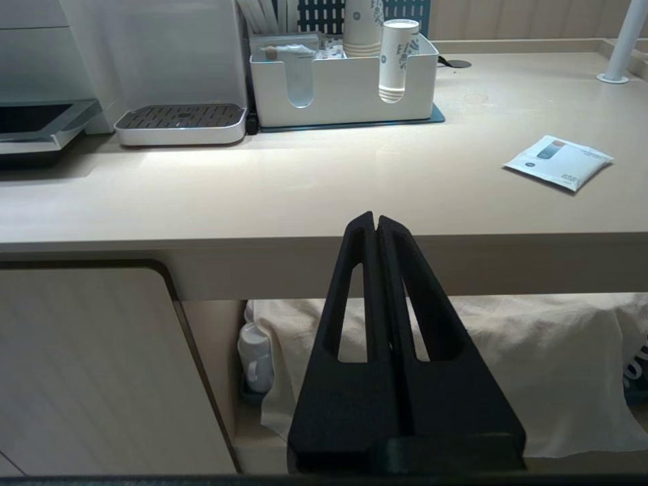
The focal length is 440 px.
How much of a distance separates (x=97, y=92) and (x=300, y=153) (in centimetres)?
31.7

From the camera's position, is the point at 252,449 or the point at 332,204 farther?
the point at 252,449

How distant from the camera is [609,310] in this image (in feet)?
2.430

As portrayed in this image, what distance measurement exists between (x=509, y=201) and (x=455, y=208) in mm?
70

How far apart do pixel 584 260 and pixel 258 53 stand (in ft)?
1.706

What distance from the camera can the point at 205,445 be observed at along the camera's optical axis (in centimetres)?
77.2

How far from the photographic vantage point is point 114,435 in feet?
2.472

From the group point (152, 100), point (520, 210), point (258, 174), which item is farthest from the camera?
point (152, 100)

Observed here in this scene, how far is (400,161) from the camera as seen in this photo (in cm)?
60.9

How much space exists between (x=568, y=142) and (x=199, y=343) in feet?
1.991

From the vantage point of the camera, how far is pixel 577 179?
542 mm

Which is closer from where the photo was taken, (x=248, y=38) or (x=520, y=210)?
(x=520, y=210)

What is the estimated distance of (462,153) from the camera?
62.1cm

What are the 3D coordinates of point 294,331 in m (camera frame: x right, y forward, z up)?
(-0.053, 0.790, -0.160)

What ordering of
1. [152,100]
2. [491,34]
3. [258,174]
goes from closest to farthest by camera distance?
[258,174]
[152,100]
[491,34]

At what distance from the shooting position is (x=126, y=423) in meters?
0.726

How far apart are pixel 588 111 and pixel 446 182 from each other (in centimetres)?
36.4

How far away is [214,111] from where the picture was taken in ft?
2.291

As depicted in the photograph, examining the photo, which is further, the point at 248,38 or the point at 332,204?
the point at 248,38

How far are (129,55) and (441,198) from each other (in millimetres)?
513

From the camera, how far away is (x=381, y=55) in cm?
67.0

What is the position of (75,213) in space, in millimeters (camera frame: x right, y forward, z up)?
(-298, 533, 35)

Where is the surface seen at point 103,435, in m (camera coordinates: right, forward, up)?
(-0.378, 0.754, -0.330)
